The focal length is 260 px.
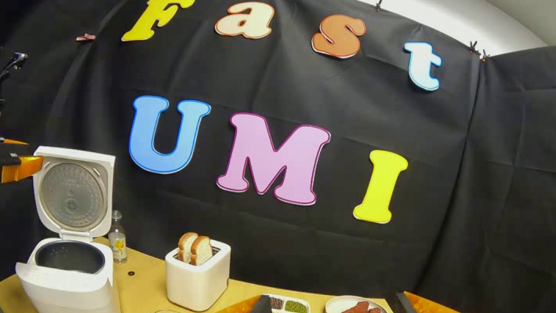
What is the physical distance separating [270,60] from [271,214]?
627mm

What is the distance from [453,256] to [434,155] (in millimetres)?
500

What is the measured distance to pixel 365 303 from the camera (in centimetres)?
61.0

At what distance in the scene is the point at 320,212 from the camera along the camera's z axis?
85.3 centimetres

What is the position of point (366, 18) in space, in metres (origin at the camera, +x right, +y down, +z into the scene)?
(0.340, -0.709, 0.902)

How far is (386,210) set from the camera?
0.85m

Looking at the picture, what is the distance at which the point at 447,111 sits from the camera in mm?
887

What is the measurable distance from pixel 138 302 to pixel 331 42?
117.3 cm

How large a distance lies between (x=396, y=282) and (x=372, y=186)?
1.619 feet

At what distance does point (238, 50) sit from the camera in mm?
871

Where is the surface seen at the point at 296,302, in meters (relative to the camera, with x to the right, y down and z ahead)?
(0.033, 0.487, 0.630)

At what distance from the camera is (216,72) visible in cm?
86.6

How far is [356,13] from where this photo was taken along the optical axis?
90.4cm

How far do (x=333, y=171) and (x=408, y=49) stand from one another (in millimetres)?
699

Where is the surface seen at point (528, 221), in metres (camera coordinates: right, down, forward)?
(0.836, 0.226, 0.500)

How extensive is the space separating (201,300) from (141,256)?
379mm

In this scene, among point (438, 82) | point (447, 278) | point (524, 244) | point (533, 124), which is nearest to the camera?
point (524, 244)

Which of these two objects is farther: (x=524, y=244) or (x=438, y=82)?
(x=438, y=82)

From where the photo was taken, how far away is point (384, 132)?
86.8cm

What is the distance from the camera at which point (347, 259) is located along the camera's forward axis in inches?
33.25

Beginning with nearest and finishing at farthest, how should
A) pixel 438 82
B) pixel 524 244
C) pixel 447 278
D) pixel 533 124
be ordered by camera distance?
pixel 524 244, pixel 533 124, pixel 447 278, pixel 438 82

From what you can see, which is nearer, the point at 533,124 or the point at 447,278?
the point at 533,124
